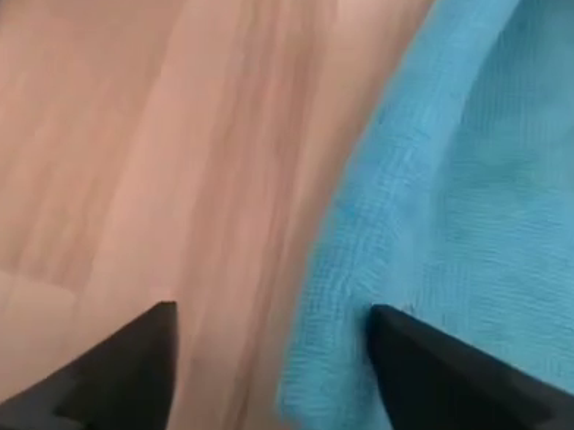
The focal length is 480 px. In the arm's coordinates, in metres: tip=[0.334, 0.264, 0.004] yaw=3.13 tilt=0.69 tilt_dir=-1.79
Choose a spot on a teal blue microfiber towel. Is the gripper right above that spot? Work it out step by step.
Teal blue microfiber towel: at (516, 224)
Where the gripper would land: (283, 328)
Error right in the picture ≈ 0.071 m
Error up in the picture ≈ 0.032 m
Picture right, in the arm's axes = (cos(yaw), sin(yaw)) = (cos(3.13), sin(3.13)) = (-1.000, 0.012)
Picture up, in the arm's axes = (-sin(yaw), cos(yaw)) = (-0.012, -1.000)
Move = error right × picture right + error up × picture up = 0.071 × (-1.000, 0.012) + 0.032 × (-0.012, -1.000) = (-0.071, -0.031) m
New position = tip + move = (0.334, 0.264) + (-0.071, -0.031) = (0.263, 0.233) m
Distance to move = √((-0.071)² + (-0.031)²) = 0.077 m
Lined up (within 0.02 m)? 0.077 ≥ 0.02, so no
